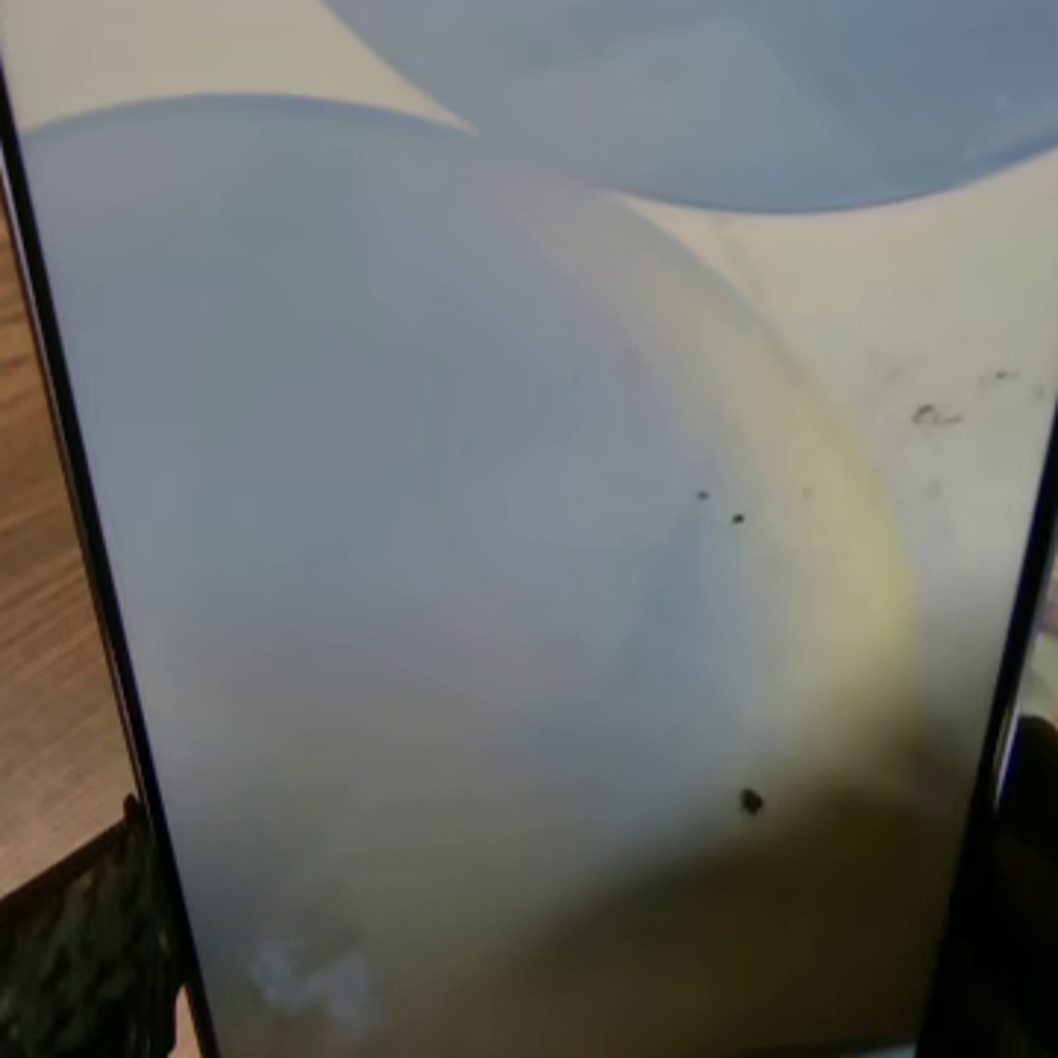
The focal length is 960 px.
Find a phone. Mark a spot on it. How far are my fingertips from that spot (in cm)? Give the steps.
Where the fingertips would meet: pixel (565, 868), depth ≈ 9.5 cm
Phone: pixel (568, 304), depth ≈ 6.7 cm
Forward = object depth - fingertip depth = 6.7 - 9.5 = -2.8 cm
Right of the fingertips ≈ 0.0 cm
Down from the fingertips ≈ -5.0 cm
Straight-line distance = sqrt(forward^2 + right^2 + down^2) = sqrt((-2.8)^2 + 0.0^2 + (-5.0)^2) = 5.7 cm
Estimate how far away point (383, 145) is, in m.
0.063
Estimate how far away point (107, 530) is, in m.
0.073
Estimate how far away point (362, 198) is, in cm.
6.4
